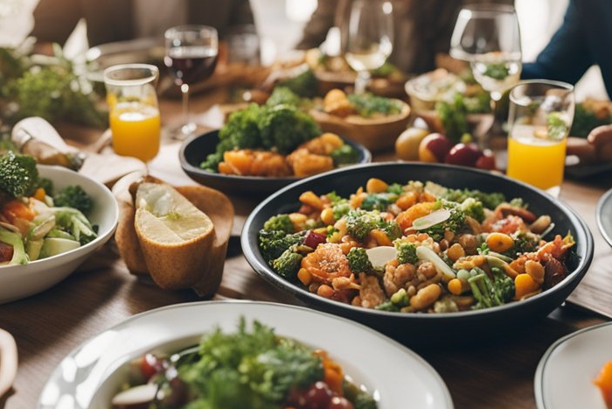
Tell me the width of the glass of orange juice located at (539, 133) in the real world.
0.07 m
In the real world, how long is the glass of orange juice located at (539, 133)?
A. 0.17 m
B. 0.12 m
B. 0.12 m
To grasp the wine glass located at (490, 50), what opening width is needed?
A. 0.04 m
B. 0.06 m
C. 0.15 m
D. 0.09 m
D. 0.09 m
If you measured from the camera, would the wine glass located at (490, 50) or the glass of orange juice located at (539, 133) be closer?
A. the wine glass
B. the glass of orange juice
B. the glass of orange juice
